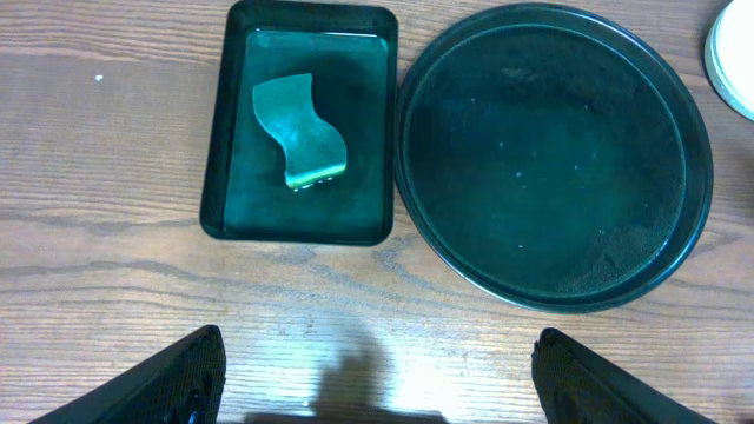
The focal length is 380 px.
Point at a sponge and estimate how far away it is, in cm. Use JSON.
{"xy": [299, 130], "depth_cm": 39.6}
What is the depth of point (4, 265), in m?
0.381
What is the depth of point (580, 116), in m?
0.447
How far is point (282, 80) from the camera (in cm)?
40.4
